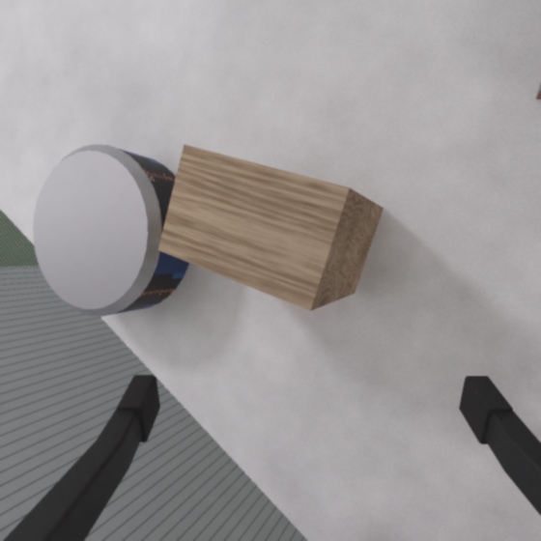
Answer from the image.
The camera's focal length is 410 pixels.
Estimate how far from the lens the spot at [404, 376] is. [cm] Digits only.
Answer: 17.4
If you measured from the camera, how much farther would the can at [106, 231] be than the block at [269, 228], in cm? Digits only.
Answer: 6.3
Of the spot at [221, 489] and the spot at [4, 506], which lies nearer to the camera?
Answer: spot at [4, 506]
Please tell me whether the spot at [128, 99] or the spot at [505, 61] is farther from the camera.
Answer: spot at [128, 99]
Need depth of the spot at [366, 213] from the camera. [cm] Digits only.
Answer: 15.1
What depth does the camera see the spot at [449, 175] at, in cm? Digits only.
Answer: 16.4
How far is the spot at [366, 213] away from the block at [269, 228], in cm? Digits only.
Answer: 4.1
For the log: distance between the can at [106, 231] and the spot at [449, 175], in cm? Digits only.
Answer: 15.4
